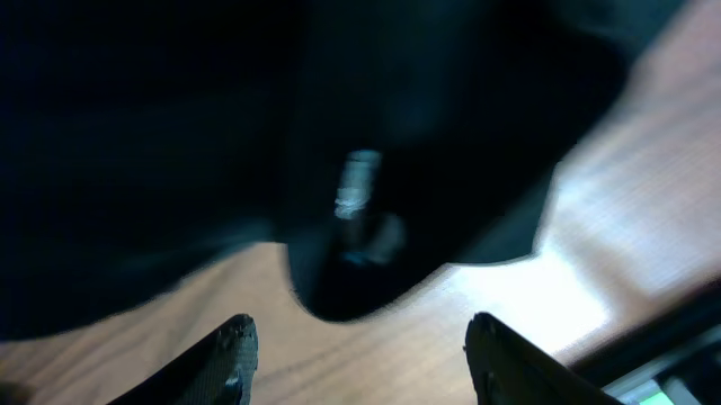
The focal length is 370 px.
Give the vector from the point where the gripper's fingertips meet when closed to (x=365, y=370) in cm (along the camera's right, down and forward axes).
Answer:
(0.2, 5.8, 10.4)

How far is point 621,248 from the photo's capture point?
0.177 m

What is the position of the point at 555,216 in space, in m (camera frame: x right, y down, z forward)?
(0.085, 0.006, 0.161)

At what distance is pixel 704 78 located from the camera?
0.136 m

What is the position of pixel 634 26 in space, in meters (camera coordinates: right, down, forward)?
(0.092, -0.060, 0.122)

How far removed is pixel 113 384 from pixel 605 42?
0.255 metres

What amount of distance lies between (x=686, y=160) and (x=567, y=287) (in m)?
0.077

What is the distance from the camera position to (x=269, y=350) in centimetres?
18.0

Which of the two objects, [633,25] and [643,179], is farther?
[643,179]

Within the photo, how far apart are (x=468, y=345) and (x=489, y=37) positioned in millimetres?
95

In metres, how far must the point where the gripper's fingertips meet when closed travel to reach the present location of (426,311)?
0.094

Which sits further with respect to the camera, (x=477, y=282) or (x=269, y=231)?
(x=477, y=282)

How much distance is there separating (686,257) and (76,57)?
0.272m

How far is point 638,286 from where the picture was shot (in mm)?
194

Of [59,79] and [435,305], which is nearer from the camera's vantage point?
[59,79]

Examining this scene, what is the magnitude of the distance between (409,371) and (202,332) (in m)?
0.113

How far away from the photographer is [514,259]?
171 mm

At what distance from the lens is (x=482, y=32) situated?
11.6 centimetres

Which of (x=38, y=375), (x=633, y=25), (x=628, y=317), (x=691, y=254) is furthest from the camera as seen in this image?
(x=628, y=317)

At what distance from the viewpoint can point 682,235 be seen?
0.179 meters

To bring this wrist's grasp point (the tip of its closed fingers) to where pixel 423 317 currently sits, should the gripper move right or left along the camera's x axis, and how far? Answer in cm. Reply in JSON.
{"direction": "right", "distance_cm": 3.1}

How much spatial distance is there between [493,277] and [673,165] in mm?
90

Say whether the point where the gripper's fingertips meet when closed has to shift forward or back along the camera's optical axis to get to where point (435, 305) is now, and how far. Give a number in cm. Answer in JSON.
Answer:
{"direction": "forward", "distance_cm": 8.5}

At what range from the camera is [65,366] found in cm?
16.5

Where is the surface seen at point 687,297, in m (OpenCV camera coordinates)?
(0.184, 0.054, 0.205)

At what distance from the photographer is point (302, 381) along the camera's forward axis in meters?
0.196

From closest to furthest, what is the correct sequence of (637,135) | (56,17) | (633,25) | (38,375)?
(56,17) → (633,25) → (637,135) → (38,375)
